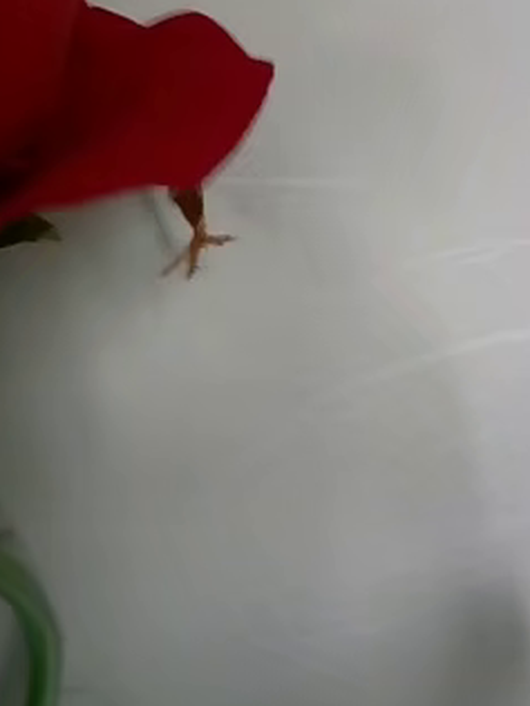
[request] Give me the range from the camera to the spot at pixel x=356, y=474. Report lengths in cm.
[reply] roughly 12.8 centimeters
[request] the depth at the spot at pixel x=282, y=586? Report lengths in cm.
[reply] roughly 13.0 centimeters
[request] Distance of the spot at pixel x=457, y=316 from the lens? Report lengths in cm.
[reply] roughly 12.5 centimeters
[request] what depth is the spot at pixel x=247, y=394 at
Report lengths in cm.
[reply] roughly 12.4 centimeters
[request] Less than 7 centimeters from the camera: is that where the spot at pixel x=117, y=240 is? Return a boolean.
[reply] false
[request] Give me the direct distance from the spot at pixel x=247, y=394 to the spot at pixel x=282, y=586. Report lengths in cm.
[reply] roughly 2.8 centimeters
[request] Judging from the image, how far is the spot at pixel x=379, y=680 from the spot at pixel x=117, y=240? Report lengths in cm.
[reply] roughly 7.2 centimeters
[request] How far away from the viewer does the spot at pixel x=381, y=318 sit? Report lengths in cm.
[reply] roughly 12.4 centimeters
